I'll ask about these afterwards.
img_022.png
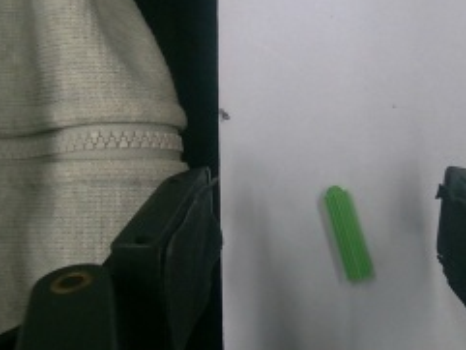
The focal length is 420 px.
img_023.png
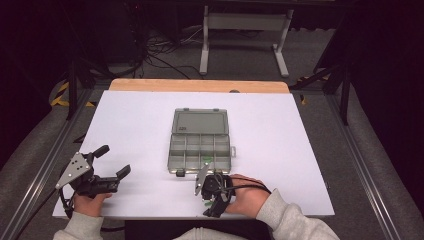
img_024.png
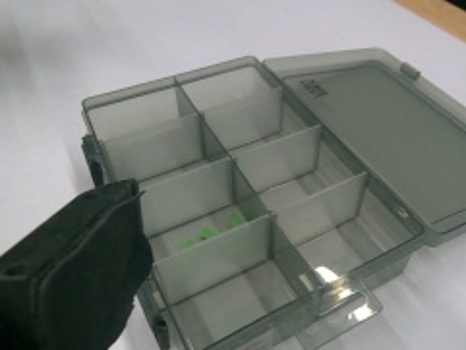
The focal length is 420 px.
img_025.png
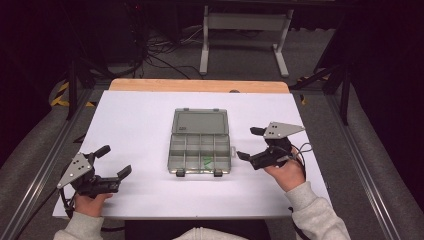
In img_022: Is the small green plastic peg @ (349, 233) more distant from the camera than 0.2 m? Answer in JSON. {"value": false}
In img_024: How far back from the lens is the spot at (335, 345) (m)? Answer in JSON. {"value_m": 0.211}
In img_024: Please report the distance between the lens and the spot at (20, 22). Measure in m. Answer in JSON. {"value_m": 0.465}
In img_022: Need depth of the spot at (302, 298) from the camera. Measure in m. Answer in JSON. {"value_m": 0.118}
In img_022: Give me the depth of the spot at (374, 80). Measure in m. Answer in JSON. {"value_m": 0.114}
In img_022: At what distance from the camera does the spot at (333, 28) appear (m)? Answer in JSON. {"value_m": 0.117}
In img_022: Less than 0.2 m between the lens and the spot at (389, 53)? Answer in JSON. {"value": true}
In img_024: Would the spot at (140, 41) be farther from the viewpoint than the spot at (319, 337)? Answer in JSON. {"value": true}
